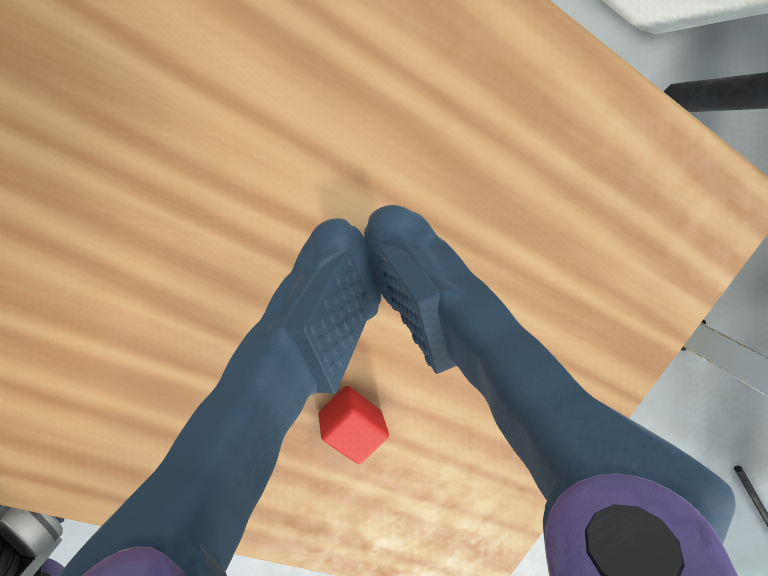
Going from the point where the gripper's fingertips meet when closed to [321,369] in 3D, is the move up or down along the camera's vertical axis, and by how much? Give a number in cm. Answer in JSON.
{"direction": "down", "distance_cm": 2.8}

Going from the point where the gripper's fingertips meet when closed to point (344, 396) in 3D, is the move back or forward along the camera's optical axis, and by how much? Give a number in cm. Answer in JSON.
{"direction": "forward", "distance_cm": 37.1}

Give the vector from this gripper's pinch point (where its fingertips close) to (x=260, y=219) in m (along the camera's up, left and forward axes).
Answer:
(0.055, 0.113, 0.308)

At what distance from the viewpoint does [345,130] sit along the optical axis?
431 mm

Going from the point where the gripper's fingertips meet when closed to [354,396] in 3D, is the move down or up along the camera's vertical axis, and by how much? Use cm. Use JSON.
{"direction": "down", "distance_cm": 12.7}

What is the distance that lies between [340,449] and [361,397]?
5.9cm

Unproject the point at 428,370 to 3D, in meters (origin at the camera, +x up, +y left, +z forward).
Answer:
(-0.094, -0.051, 0.541)

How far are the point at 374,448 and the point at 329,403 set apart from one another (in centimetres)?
6.8

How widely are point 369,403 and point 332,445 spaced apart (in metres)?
0.06

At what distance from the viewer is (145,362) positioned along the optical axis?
471 millimetres

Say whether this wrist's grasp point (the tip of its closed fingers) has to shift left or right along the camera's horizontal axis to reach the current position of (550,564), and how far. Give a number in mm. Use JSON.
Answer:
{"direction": "right", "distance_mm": 21}

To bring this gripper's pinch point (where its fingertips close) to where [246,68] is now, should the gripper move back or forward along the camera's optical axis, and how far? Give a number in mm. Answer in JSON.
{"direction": "forward", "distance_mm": 262}

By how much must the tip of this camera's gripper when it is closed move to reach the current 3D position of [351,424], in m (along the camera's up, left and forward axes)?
(-0.150, 0.030, 0.351)

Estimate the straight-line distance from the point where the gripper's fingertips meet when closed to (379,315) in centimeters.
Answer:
37.1

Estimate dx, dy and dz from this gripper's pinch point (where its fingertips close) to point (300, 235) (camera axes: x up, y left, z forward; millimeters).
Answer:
(41, 78, 321)

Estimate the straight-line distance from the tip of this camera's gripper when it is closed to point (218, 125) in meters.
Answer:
0.33

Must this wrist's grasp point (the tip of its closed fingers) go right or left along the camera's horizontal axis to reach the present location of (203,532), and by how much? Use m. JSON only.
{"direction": "left", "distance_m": 0.026}

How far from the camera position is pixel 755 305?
157.0cm

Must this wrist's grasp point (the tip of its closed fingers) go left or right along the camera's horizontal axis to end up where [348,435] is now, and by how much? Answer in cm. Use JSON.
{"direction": "left", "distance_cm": 3.4}

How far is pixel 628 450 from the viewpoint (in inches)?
2.43
